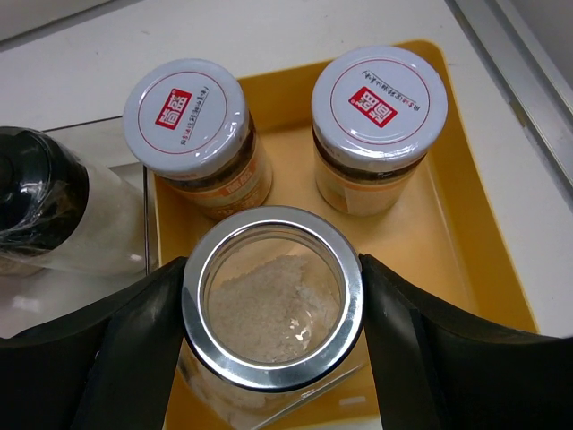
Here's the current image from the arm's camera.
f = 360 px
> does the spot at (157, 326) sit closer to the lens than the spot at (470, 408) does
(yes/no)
no
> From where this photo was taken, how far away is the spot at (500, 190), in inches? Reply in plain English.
Roughly 10 in.
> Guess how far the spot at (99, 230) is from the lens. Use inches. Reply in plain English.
I'd estimate 7 in.
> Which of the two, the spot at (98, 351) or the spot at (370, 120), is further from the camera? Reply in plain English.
The farther one is the spot at (370, 120).
